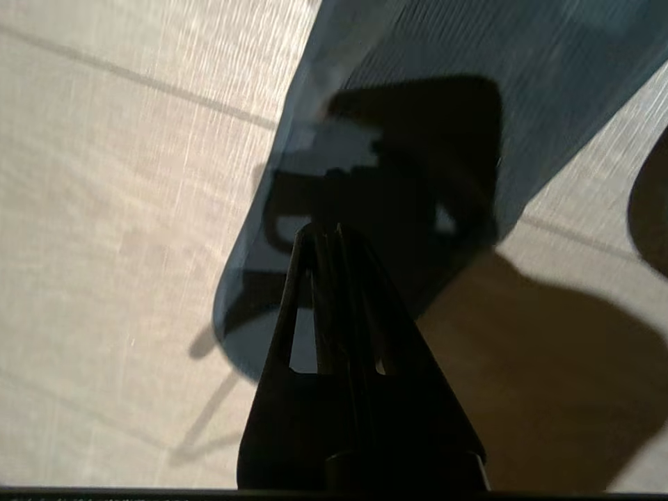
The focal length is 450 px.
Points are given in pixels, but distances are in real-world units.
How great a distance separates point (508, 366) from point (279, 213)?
0.120 m

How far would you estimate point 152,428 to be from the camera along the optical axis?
9.83 inches

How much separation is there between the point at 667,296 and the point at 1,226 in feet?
0.986

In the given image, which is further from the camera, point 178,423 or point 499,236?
point 178,423

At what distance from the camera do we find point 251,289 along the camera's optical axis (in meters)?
0.206

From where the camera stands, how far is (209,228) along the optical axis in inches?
7.82

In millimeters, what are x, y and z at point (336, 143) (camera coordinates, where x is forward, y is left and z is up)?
(174, 0, 41)

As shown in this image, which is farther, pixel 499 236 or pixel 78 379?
pixel 78 379

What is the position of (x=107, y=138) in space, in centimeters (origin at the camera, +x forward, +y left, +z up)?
(19.0, 10.0, 4.9)

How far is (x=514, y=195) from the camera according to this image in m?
0.174

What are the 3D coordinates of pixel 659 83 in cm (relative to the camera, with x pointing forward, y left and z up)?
(15.4, -10.5, 5.4)

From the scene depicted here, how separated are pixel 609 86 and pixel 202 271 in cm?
17.3

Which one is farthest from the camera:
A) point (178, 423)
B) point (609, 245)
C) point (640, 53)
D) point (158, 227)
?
point (178, 423)

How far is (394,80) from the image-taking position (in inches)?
6.33

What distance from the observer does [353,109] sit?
167 millimetres

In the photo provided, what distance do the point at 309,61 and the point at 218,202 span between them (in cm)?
7.0

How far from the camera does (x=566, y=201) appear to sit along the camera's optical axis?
17.2cm

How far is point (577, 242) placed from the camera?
0.177 m

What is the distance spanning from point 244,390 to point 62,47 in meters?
0.178

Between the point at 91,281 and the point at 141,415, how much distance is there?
85mm

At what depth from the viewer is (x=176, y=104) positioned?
0.180 m

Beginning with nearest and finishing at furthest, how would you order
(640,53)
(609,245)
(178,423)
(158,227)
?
1. (640,53)
2. (609,245)
3. (158,227)
4. (178,423)

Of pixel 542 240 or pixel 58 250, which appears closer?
pixel 542 240
